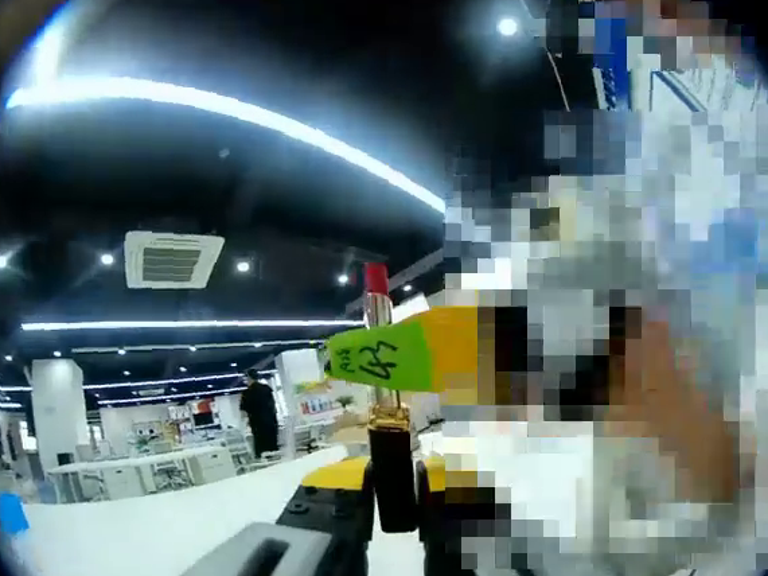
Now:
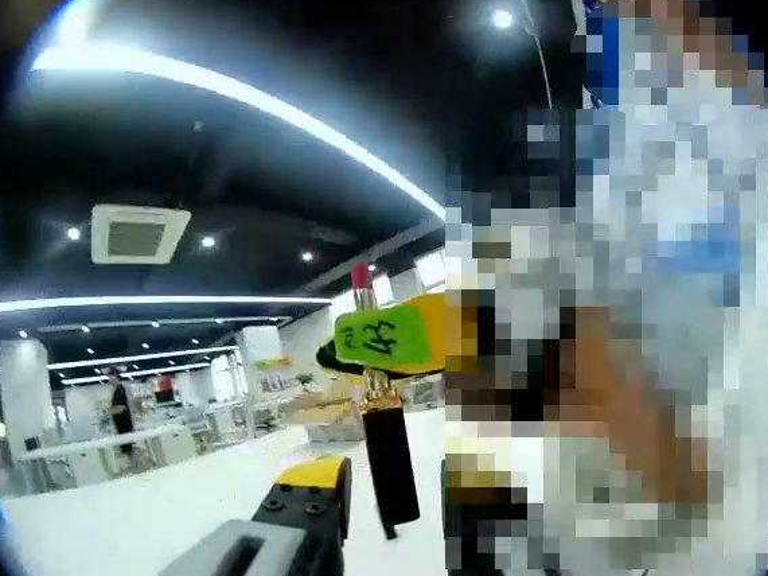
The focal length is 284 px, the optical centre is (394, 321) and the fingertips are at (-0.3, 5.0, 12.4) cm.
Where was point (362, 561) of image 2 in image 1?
[393, 568]
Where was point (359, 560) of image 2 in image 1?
[390, 567]
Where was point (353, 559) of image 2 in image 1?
[378, 563]
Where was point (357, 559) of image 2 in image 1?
[387, 564]
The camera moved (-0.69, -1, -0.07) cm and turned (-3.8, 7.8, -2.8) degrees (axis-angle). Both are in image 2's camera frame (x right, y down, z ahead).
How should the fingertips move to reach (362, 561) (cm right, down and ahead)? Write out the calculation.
Match in image 1: (393, 568)
Lens distortion: too large to triangulate
Depth by eye ≈ 23.4 cm
Right of the camera ≈ -3.6 cm
Down from the camera ≈ 27.2 cm
Offset = (right, down, depth) − fingertips = (-3.6, 27.2, 23.4) − (-0.3, 5.0, 12.4) = (-3.3, 22.2, 11.0) cm
Would closing now pinch that exact spot? no
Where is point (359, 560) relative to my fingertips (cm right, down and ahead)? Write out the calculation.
Match in image 1: (390, 567)
Lens distortion: too large to triangulate
Depth by eye ≈ 23.7 cm
Right of the camera ≈ -4.0 cm
Down from the camera ≈ 27.3 cm
Offset = (right, down, depth) − fingertips = (-4.0, 27.3, 23.7) − (-0.3, 5.0, 12.4) = (-3.7, 22.3, 11.3) cm
Would closing now pinch that exact spot? no
